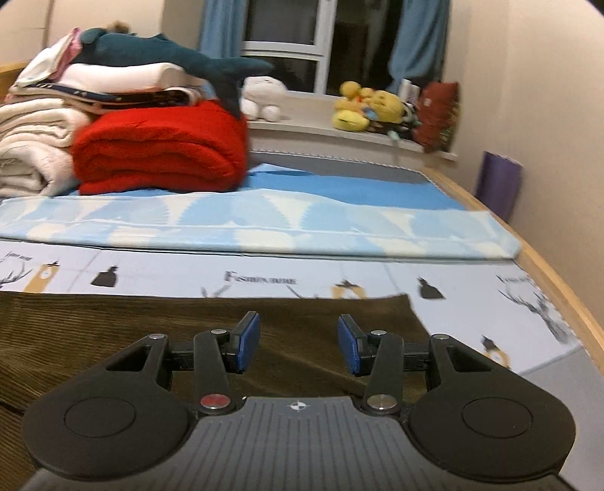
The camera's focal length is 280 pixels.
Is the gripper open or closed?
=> Open
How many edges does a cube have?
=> Twelve
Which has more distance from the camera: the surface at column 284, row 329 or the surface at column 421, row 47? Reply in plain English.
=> Probably the surface at column 421, row 47.
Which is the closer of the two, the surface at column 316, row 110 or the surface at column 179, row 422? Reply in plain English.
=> The closer one is the surface at column 179, row 422.
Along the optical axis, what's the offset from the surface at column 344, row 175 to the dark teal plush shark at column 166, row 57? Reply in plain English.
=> Around -356 mm, I think.
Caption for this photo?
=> Robot gripper facing a bed with folded bedding
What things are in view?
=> A bed with folded bedding, plush toys, a window with curtains, a rolled purple item, brown ribbed fabric and a black gripper.
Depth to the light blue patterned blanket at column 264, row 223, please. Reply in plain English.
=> It's roughly 645 mm from the lens.
